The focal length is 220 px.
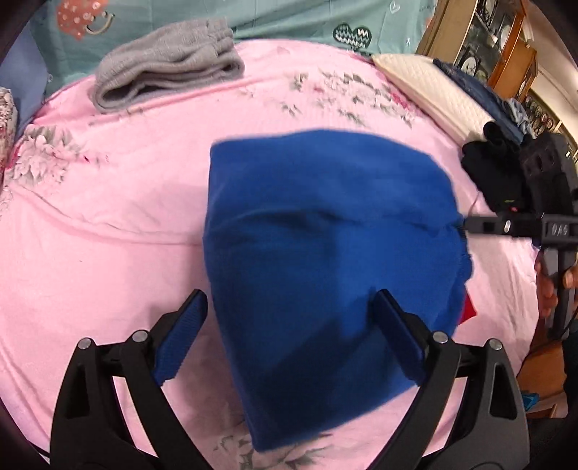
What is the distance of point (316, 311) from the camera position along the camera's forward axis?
104 millimetres

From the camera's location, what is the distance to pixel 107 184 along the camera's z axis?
176 mm

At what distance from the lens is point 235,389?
4.52 inches

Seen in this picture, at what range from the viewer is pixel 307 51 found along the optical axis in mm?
399

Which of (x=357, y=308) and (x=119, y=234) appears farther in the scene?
(x=119, y=234)

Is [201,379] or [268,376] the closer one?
[268,376]

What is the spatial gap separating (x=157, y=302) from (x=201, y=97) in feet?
0.935

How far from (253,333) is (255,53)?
1.600ft

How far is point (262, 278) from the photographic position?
0.364ft

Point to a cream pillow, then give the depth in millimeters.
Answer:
(426, 86), 420 millimeters

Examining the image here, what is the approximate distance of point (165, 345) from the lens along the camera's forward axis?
2.52 inches

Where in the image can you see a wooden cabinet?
(506,43)

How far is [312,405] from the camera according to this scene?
80 millimetres

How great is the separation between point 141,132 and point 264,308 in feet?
0.867

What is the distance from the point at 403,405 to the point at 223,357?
0.464ft

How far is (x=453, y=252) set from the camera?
0.140 metres

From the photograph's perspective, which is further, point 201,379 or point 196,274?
point 196,274

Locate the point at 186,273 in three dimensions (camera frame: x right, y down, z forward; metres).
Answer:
(-0.077, 0.032, 0.152)

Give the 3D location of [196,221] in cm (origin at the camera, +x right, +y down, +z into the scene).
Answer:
(-7.8, -0.7, 17.6)

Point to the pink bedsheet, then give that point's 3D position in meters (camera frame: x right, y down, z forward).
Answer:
(108, 202), at (-0.182, -0.028, 0.168)
